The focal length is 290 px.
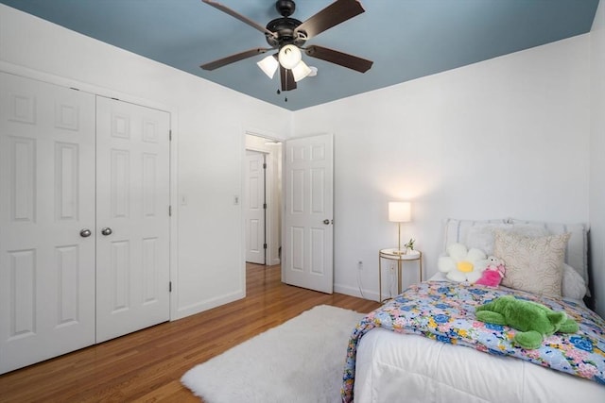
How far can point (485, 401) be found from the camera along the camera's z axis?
1.19 m

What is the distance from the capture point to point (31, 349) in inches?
86.0

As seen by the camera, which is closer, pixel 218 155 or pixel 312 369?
pixel 312 369

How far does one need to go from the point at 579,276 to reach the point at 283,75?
2.62 metres

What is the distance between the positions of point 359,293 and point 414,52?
9.12 feet

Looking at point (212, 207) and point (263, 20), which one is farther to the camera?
point (212, 207)

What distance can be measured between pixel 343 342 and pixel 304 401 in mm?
825

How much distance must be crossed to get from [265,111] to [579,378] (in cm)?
386

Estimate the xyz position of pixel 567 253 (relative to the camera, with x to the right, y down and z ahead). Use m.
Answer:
(2.09, 0.41, 2.31)

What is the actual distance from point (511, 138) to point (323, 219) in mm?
2226

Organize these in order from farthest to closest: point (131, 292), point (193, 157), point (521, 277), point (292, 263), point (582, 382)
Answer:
1. point (292, 263)
2. point (193, 157)
3. point (131, 292)
4. point (521, 277)
5. point (582, 382)

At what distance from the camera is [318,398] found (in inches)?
70.2

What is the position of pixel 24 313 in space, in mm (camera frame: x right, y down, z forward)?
(-2043, 826, 2154)

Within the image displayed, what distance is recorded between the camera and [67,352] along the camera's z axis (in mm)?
2352

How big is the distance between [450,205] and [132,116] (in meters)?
3.27

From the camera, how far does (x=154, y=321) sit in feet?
9.51

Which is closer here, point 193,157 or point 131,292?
point 131,292

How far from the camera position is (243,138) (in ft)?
12.3

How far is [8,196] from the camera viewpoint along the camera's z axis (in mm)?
2100

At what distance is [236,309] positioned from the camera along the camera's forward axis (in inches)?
132

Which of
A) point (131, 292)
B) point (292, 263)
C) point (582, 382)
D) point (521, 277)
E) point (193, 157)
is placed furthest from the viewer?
point (292, 263)

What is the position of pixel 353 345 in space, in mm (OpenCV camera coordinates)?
(281, 803, 1630)

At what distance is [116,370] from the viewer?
213cm
